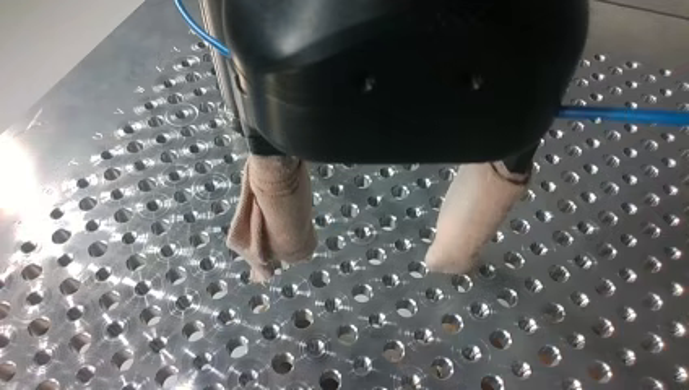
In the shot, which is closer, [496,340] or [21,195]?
[496,340]

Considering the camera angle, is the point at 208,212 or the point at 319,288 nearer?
the point at 319,288

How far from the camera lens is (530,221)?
9.47 inches

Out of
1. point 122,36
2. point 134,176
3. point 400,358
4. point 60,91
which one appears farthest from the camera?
point 122,36

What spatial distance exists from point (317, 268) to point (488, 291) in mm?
76

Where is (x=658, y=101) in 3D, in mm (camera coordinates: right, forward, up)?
(183, 294, 65)

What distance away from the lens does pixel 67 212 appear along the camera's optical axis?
23.9 cm

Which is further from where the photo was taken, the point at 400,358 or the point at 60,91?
the point at 60,91

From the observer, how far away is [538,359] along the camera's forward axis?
200 mm

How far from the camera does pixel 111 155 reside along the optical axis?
26.1 cm

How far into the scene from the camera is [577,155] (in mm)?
270

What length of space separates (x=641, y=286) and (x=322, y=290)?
5.57 inches

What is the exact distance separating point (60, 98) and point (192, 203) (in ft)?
0.38

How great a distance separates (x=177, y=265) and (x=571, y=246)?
0.18m

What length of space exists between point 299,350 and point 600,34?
28.8 cm

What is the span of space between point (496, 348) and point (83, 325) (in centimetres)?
17.1

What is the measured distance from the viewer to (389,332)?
0.21 metres

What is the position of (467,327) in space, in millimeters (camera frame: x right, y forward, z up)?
(49, 208, -49)

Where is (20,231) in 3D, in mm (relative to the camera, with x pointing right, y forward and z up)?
(-155, 232, -10)

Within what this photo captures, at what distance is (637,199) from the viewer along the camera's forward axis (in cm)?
25.0

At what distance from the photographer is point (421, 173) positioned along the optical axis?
25.7 centimetres

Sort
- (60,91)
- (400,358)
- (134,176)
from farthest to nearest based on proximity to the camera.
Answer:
1. (60,91)
2. (134,176)
3. (400,358)

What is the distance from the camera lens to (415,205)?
0.24 meters
